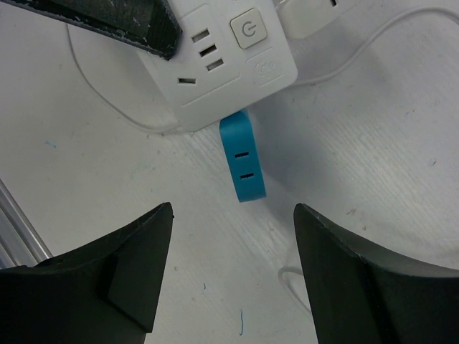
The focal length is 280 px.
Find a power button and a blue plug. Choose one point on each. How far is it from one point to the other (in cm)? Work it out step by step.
Power button: pixel (247, 30), depth ≈ 10.9 cm
Blue plug: pixel (243, 161), depth ≈ 13.6 cm
Difference across the image ≈ 5.0 cm
Depth difference = 13.6 - 10.9 = 2.7 cm
Distance = √(difference across the image² + depth difference²) = √(5.0² + 2.7²) = 5.7 cm
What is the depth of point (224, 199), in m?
0.24
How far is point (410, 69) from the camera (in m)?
0.19
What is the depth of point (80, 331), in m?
0.07
